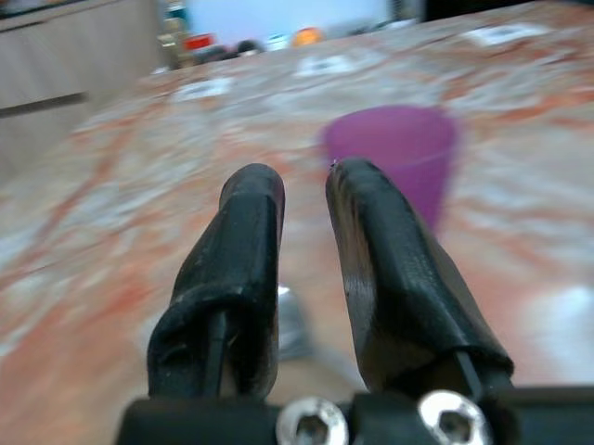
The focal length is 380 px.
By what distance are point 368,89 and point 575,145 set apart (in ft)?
0.833

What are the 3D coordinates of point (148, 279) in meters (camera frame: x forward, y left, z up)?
(0.253, 0.101, -0.041)

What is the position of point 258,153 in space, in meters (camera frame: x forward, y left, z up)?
(0.380, 0.039, 0.067)

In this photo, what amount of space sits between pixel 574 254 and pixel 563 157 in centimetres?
11.3

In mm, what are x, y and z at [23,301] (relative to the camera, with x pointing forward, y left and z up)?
(259, 191, -58)

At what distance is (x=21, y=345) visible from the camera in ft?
0.741

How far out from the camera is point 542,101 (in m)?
0.366

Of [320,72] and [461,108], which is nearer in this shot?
[461,108]

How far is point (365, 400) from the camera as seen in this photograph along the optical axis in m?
0.061

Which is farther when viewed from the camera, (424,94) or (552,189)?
(424,94)

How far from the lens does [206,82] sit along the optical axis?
0.677 meters

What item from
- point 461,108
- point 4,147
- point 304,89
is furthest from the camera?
point 4,147

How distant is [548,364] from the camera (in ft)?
0.513

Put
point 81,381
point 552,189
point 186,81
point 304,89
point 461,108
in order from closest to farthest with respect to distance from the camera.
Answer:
point 81,381 < point 552,189 < point 461,108 < point 304,89 < point 186,81

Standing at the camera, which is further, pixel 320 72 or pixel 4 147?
pixel 4 147

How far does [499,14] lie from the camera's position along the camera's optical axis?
27.95 inches

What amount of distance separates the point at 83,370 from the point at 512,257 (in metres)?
0.246

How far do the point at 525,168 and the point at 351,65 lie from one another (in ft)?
1.273

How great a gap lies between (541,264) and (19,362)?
0.300m

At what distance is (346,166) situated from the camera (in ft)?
0.314

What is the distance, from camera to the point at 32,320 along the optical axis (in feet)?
0.795

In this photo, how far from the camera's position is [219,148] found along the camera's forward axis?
16.16 inches

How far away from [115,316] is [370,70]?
479 mm
